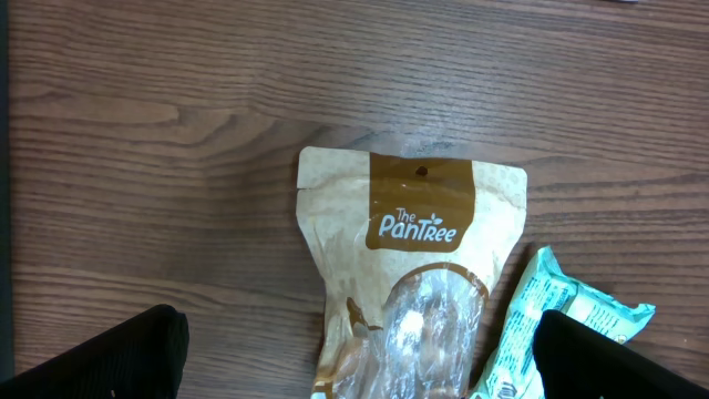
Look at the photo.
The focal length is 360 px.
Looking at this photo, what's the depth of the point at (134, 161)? Looking through the camera, the point at (134, 161) is about 0.246 m away.
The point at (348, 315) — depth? The distance from the camera to the point at (348, 315) is 0.241 m.
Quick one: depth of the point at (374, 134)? The camera sees the point at (374, 134) at a depth of 0.247 m.
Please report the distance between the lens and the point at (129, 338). Relative to the camera, the point at (129, 338) sits at a depth of 0.075 m.
